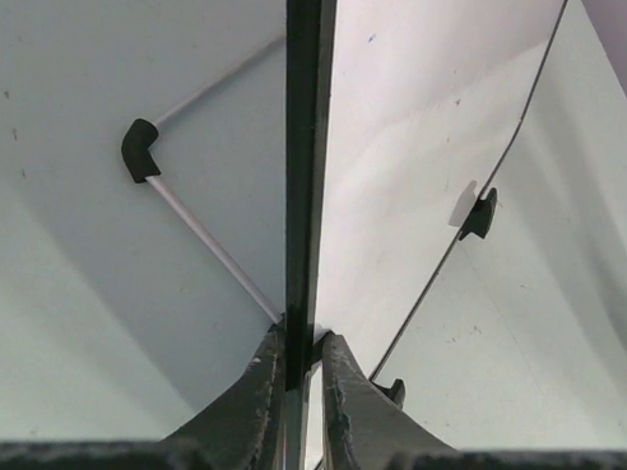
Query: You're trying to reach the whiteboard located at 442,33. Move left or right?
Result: Right
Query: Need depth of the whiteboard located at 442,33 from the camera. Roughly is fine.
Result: 5 inches
